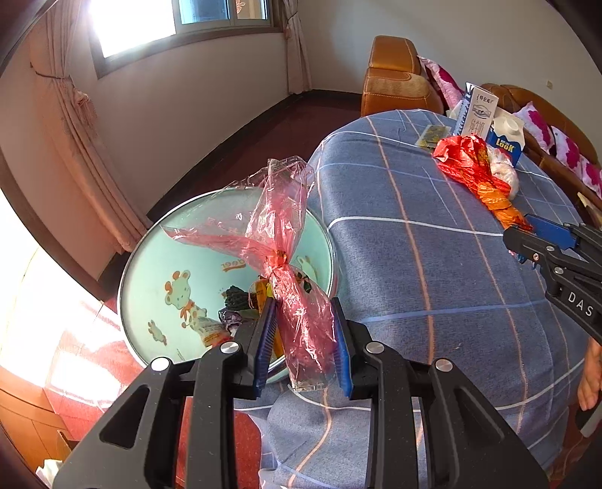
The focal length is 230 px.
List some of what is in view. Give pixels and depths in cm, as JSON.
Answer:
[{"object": "wrapper", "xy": [478, 173], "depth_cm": 12.6}, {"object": "knotted pink plastic bag", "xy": [286, 248], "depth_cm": 12.4}, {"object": "mint-green bin", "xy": [158, 271], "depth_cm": 24.4}]

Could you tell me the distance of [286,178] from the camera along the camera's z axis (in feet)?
0.421

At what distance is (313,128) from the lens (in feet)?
5.729

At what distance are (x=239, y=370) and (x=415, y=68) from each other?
4.767 feet

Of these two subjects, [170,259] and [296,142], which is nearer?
[170,259]

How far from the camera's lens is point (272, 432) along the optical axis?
0.195 meters

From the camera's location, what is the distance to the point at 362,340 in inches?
3.30

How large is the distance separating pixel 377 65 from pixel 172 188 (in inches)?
52.40

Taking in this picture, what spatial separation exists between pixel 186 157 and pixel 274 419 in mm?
1356

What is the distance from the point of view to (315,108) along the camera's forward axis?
2075 millimetres

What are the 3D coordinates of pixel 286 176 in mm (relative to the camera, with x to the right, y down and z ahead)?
(-8, -40, 128)

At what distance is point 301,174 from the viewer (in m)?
0.128

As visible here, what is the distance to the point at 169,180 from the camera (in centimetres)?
109.7

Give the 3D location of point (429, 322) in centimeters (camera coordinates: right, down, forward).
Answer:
(9.1, 5.4, 14.0)

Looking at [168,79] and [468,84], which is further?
[168,79]

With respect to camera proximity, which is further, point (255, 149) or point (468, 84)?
point (255, 149)

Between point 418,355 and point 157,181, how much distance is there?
1.285 metres

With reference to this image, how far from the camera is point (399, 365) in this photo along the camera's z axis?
0.066m
